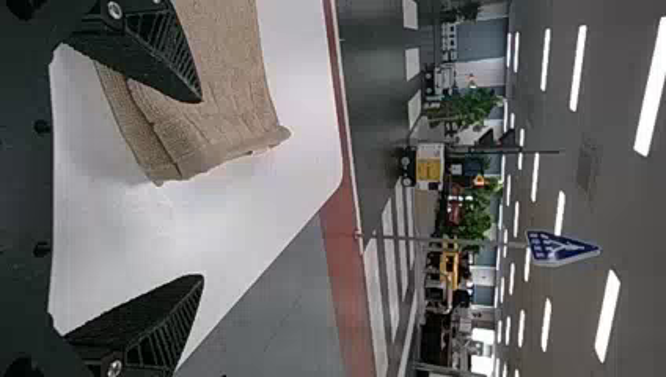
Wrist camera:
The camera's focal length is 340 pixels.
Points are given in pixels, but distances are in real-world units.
How far is the point at (619, 98) away from the point at (578, 43)?
Answer:
Between the point at (619, 98) and the point at (578, 43), the distance is 1.76 meters.
I'd like to know the distance between the point at (583, 357) and the point at (380, 314).
Answer:
Measured in 3D, the distance from the point at (583, 357) to the point at (380, 314) is 3.07 meters.
The point at (319, 80) is how far from the camera?
Answer:
The camera depth at the point at (319, 80) is 0.53 meters.
Tell me the distance from the viewpoint to the point at (578, 43).
Answer:
From the lens, the point at (578, 43) is about 5.14 meters away.
What's the depth of the point at (643, 318) in this frame?
Answer:
The point at (643, 318) lies at roughly 3.35 meters from the camera.
Is the point at (296, 118) nearer the camera than the point at (619, 98), or is it the reverse?
Answer:
Checking the point at (296, 118) against the point at (619, 98), the one with less depth is the point at (296, 118).
what depth is the point at (583, 357) at
Answer:
The distance between the lens and the point at (583, 357) is 4.85 meters.
